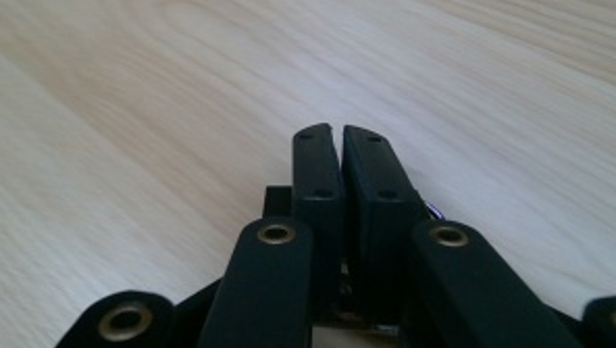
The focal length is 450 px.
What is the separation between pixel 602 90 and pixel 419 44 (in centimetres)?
4.9

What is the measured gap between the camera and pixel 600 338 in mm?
59

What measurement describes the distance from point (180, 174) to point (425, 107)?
6.9 cm

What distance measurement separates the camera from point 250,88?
0.131 m

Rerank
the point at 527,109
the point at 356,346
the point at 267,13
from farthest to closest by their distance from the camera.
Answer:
the point at 267,13, the point at 527,109, the point at 356,346

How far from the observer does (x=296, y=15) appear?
0.139 m

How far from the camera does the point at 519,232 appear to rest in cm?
10.6

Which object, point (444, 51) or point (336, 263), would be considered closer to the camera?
point (336, 263)

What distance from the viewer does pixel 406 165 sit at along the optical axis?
0.380 ft

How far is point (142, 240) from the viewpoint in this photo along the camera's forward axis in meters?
0.117

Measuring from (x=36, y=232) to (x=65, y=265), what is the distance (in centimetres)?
1.4

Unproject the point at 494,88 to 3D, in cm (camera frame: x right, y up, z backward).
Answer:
(5.0, 2.3, -12.1)

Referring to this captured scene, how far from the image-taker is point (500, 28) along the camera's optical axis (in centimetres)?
12.8

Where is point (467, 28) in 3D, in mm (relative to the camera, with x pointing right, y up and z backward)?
(46, 42, -130)

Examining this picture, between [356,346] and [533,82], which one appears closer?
[356,346]

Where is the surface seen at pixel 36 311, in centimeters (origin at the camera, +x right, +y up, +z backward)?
(-6.8, -3.4, -11.3)

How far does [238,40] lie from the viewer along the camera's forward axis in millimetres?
138

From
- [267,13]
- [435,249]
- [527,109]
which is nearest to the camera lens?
[435,249]

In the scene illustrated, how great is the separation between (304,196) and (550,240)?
6.4cm

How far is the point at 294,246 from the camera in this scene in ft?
0.228

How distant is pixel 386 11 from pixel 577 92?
0.057 meters

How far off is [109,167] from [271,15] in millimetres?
67

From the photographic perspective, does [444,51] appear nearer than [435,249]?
No
